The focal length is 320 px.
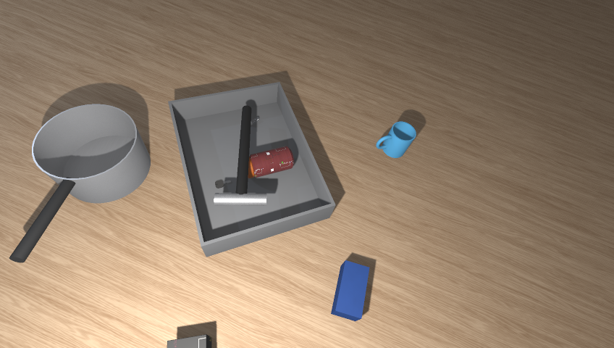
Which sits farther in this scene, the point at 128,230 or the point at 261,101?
the point at 261,101

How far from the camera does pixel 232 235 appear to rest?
657 mm

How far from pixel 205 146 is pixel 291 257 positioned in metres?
0.37

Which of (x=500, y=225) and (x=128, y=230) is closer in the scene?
(x=128, y=230)

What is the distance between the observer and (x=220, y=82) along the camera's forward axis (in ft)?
3.18

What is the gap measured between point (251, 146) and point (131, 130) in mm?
296

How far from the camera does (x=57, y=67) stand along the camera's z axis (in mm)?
917

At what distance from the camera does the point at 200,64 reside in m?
1.00

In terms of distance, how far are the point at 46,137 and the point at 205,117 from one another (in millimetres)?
353

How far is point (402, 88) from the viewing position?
1059 mm

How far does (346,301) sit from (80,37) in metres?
1.10

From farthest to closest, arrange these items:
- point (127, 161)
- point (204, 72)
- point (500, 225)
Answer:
point (204, 72)
point (500, 225)
point (127, 161)

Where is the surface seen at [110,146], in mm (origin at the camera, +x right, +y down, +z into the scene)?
(-498, -71, 805)

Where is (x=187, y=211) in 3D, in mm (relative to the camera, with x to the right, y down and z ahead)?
(-282, 88, 748)

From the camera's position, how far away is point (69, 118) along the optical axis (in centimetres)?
72.7

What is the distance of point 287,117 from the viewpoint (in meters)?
0.89

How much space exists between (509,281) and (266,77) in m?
0.87

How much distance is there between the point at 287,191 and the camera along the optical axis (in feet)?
2.64

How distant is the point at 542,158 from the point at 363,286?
741mm

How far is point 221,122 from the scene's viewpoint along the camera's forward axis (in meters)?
0.89

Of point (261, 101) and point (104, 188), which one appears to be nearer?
point (104, 188)

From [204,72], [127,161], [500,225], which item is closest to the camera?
[127,161]

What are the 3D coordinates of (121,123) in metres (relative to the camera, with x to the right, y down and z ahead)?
(-0.455, -0.123, 0.779)
